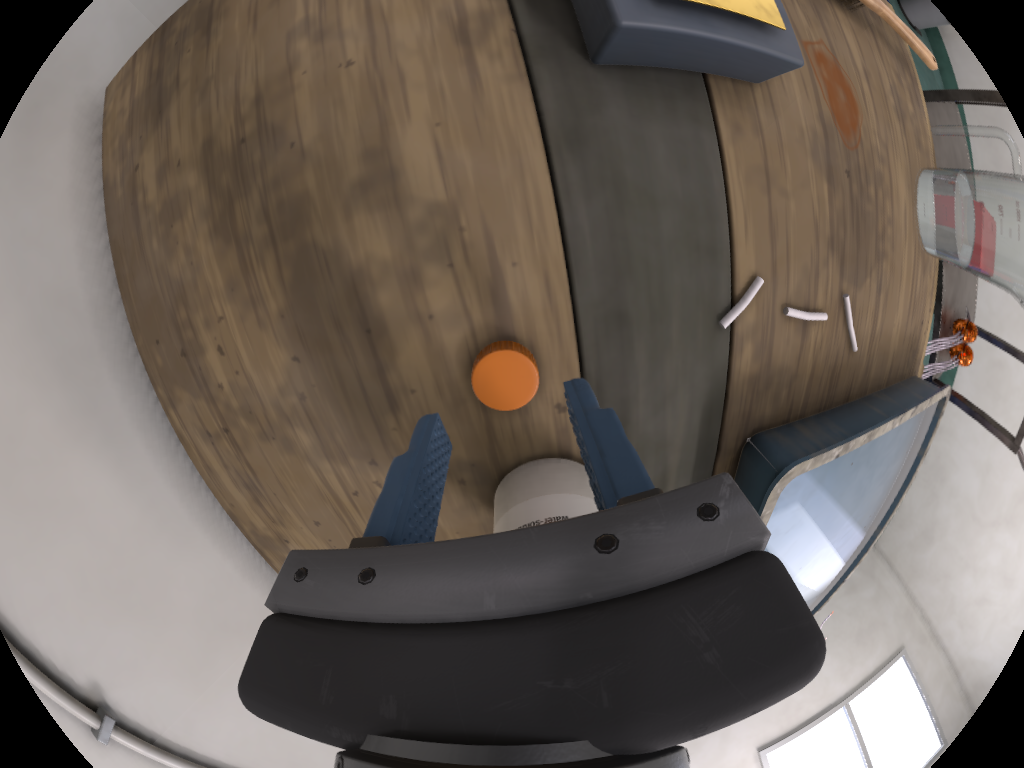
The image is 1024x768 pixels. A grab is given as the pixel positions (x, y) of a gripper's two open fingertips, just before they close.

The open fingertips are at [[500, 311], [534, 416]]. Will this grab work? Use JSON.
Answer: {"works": true}

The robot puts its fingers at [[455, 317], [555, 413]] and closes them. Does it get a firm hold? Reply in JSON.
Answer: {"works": true}

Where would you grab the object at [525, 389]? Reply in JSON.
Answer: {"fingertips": [[455, 372], [555, 370]]}

